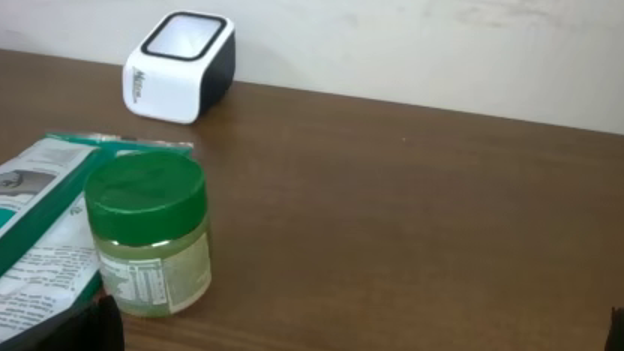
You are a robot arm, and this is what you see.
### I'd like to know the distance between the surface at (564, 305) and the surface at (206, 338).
about 9.5 inches

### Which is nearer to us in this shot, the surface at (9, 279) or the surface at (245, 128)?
the surface at (9, 279)

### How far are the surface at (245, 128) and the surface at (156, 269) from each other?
about 10.7 inches

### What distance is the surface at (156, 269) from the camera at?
about 11.2 inches

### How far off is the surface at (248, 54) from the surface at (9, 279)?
about 15.5 inches

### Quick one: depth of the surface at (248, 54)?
about 24.6 inches

